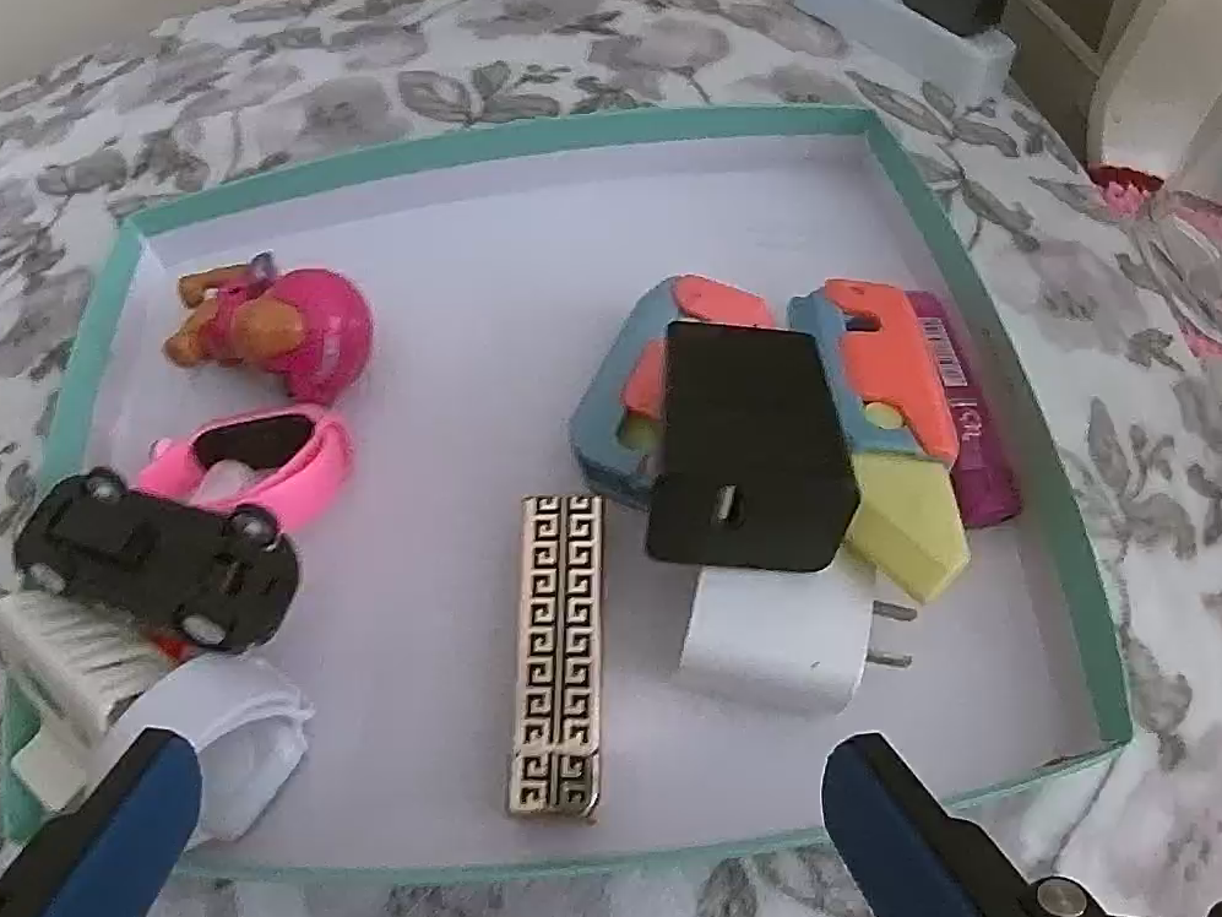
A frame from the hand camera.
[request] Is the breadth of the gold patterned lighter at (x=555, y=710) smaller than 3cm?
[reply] Yes
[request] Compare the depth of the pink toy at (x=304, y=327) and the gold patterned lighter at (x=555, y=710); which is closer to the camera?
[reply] The gold patterned lighter
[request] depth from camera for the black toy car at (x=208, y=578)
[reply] 17cm
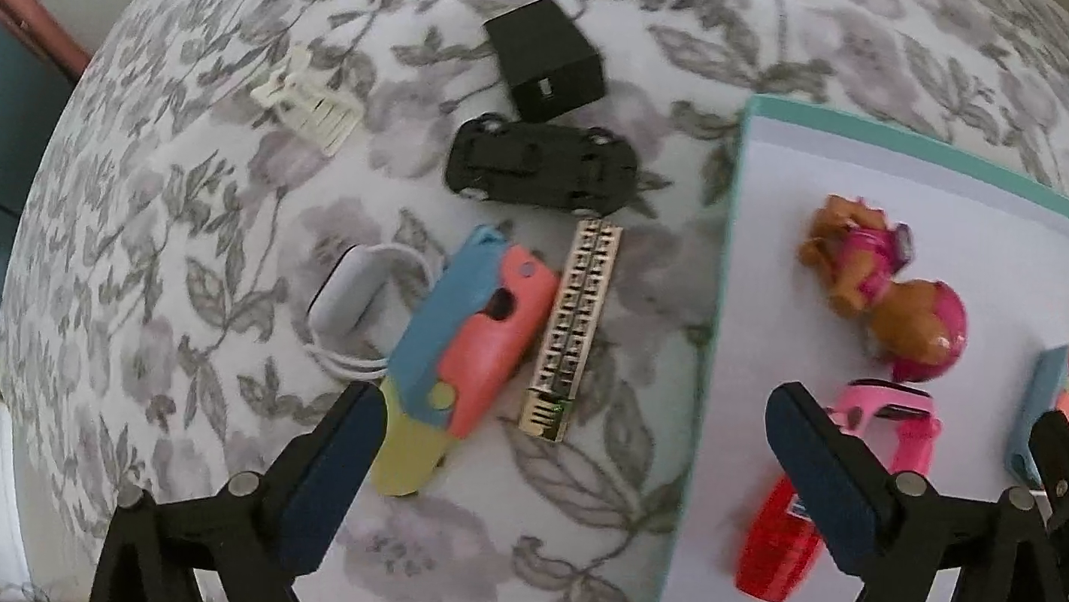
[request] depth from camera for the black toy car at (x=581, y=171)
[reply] 17cm
